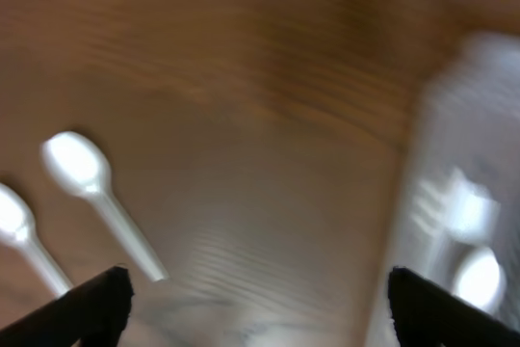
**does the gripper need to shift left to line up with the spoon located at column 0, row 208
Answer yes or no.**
yes

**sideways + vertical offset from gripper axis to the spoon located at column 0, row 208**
9.9 in left, then 3.6 in down.

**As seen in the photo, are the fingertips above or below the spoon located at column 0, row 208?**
Below.

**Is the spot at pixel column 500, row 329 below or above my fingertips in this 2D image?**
Below.

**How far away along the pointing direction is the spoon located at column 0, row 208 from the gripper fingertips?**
7.3 in forward.

